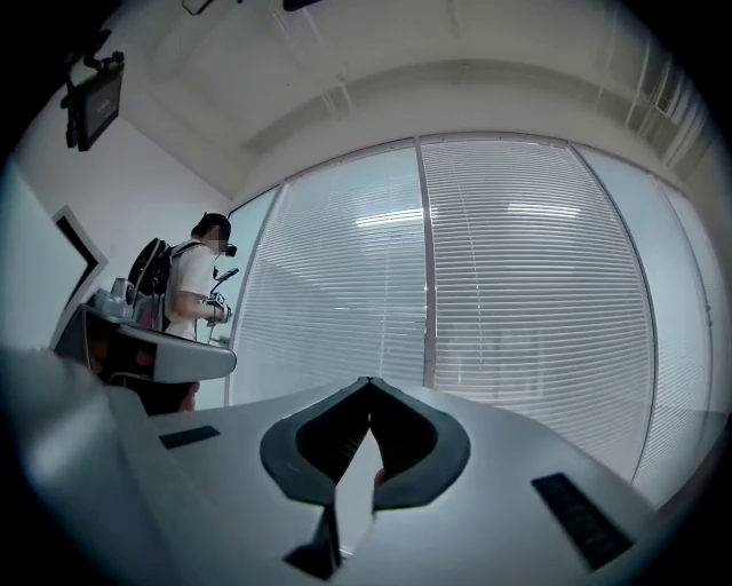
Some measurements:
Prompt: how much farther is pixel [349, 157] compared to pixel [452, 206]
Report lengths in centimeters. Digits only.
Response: 38

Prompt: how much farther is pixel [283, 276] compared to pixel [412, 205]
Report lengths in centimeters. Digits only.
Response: 15

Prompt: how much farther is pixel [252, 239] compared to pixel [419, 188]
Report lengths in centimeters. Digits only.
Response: 40

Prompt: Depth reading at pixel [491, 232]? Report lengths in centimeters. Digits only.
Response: 58

